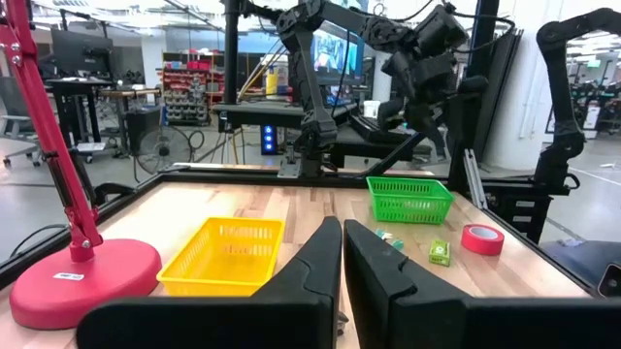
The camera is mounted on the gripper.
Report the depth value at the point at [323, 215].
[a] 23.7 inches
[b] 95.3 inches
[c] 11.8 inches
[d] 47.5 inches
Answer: a
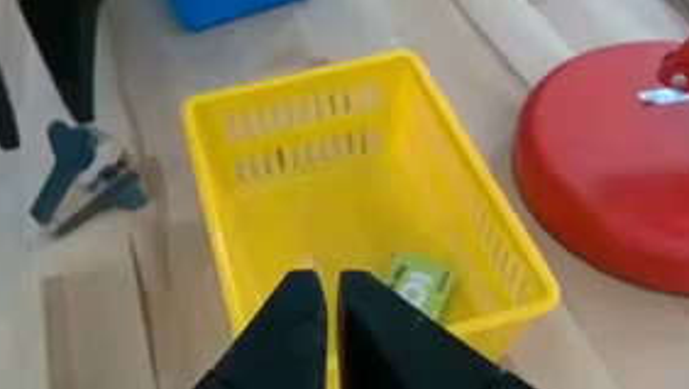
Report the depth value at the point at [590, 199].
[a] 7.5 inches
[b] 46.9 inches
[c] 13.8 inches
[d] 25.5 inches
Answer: c
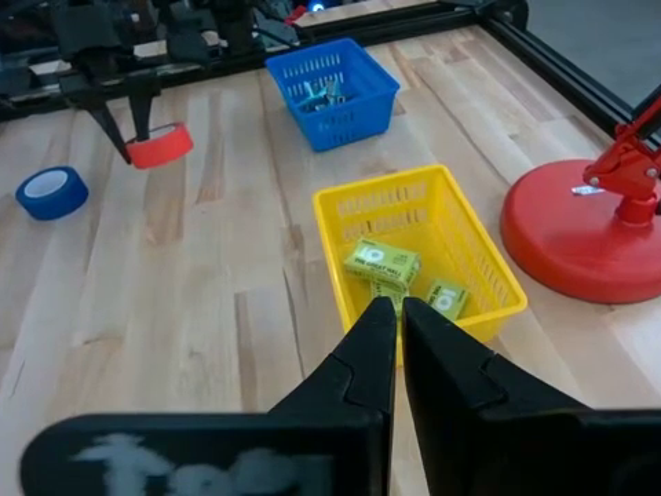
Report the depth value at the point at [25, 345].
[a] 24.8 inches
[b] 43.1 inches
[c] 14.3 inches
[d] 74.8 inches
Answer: c
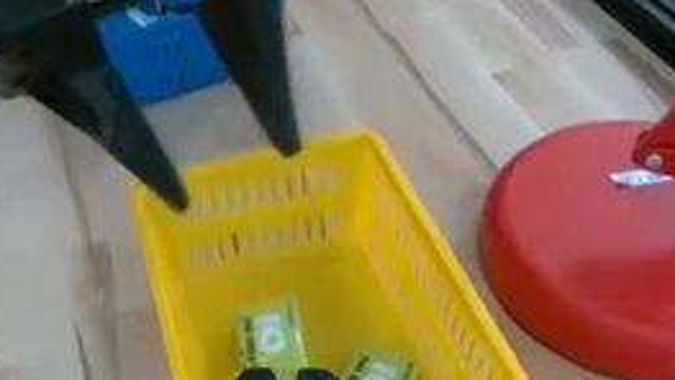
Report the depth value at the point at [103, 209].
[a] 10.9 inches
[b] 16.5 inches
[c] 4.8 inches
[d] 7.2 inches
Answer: b
